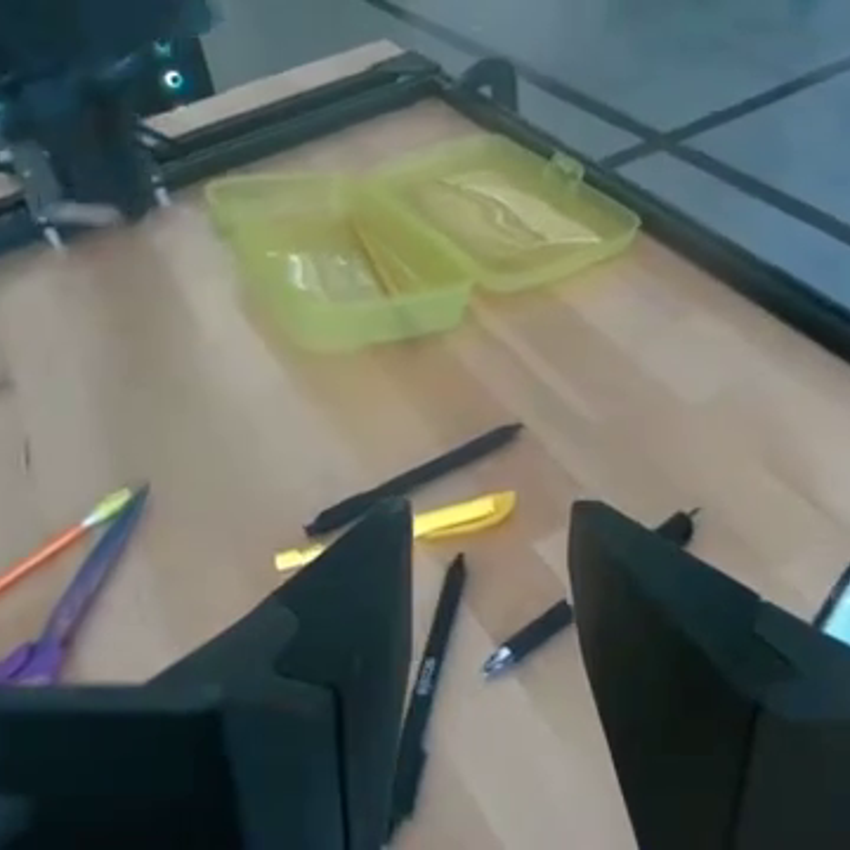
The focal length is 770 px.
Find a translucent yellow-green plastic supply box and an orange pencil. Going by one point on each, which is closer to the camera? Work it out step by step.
Translucent yellow-green plastic supply box: at (360, 282), depth ≈ 60.7 cm
Orange pencil: at (114, 504), depth ≈ 46.9 cm
Compare the depths: 46.9 < 60.7
Closer to the camera: orange pencil
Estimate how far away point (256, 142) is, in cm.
77.2
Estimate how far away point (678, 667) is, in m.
0.07
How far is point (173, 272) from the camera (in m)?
0.65
